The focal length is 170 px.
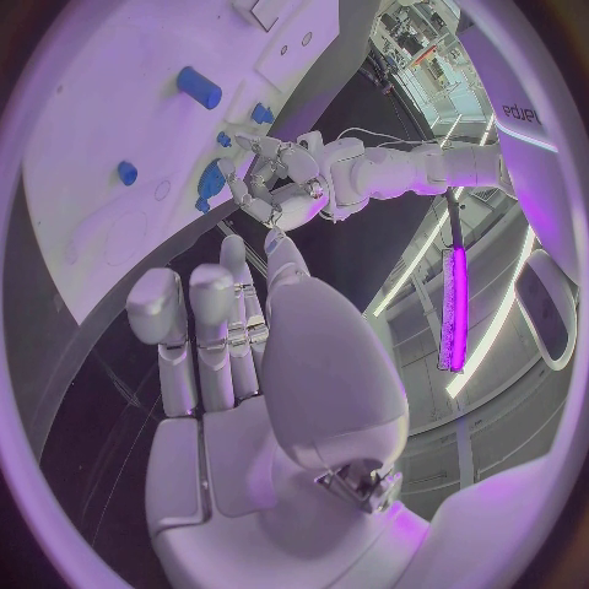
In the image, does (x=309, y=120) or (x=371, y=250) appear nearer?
(x=309, y=120)

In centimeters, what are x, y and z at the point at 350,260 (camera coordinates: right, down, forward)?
(44.1, -18.6, 113.1)

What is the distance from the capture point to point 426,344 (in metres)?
2.020

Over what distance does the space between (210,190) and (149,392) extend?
739mm

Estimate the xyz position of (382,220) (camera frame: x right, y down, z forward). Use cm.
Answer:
(65.0, -40.6, 100.6)

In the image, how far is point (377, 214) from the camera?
39.12 inches

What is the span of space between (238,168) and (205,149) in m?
0.148

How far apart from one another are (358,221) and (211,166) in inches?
40.62

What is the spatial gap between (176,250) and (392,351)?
9.108ft

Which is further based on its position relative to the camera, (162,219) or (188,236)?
(188,236)

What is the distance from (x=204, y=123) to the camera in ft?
0.467

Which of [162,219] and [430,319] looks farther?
[430,319]

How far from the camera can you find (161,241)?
21.9 cm

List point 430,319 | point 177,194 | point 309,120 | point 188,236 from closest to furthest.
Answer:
point 177,194, point 188,236, point 309,120, point 430,319

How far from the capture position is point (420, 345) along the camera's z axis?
6.853ft

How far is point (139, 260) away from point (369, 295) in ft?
4.410

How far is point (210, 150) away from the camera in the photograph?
0.192m

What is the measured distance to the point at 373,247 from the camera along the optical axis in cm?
107.9

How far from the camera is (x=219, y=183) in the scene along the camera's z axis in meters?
0.244

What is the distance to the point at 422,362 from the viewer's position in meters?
1.947

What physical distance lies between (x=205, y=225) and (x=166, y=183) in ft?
0.694

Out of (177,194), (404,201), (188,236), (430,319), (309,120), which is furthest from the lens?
(430,319)

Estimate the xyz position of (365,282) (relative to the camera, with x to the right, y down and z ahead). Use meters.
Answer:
(0.581, -0.063, 1.185)
